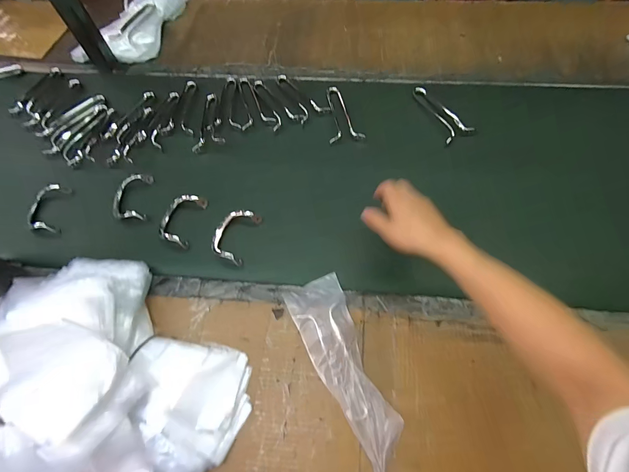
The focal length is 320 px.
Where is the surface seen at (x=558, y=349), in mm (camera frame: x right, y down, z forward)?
(240, 112, 316)

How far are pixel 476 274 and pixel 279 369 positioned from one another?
299 millimetres

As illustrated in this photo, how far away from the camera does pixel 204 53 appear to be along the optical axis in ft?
2.621

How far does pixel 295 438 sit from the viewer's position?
1.415ft

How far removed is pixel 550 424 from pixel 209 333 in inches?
19.00

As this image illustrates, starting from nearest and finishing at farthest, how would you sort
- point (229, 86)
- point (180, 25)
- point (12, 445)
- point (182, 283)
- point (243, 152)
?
point (12, 445), point (182, 283), point (243, 152), point (229, 86), point (180, 25)

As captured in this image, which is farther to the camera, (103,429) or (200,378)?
(200,378)

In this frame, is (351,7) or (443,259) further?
(351,7)

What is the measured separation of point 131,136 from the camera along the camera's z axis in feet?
2.227

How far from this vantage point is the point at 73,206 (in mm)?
601

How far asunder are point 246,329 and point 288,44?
2.283ft

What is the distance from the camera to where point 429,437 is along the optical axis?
0.426m

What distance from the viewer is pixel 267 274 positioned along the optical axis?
66.2 cm

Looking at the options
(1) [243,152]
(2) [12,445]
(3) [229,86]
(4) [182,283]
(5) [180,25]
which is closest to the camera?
(2) [12,445]

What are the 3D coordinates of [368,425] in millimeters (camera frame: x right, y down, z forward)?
(70, 247, 419)

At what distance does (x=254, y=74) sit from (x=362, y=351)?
66.5cm

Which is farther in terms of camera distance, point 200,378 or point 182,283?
point 182,283

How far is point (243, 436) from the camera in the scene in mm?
433

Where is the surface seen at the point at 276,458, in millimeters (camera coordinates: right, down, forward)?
(-51, 294, 425)

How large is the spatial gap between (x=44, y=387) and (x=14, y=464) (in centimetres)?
8.5

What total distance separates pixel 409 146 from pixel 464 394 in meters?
0.478

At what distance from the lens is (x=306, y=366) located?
47.1 centimetres

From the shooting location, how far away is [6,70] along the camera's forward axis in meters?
0.808
